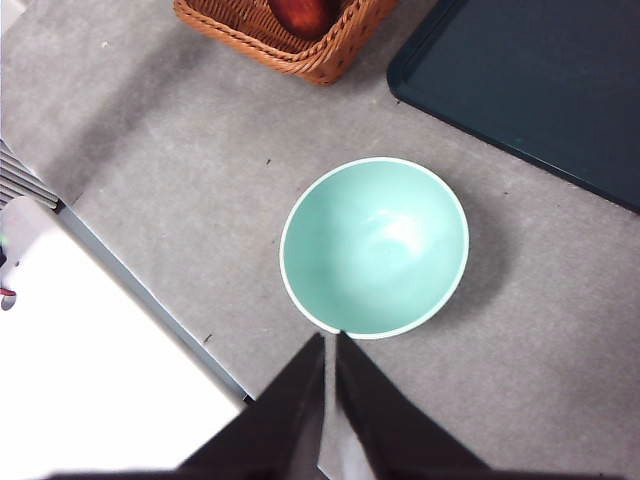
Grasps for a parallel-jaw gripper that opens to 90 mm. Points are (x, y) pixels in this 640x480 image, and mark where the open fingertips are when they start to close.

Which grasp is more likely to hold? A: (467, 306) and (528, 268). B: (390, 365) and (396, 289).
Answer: B

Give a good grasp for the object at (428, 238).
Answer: [[389, 285], [498, 287]]

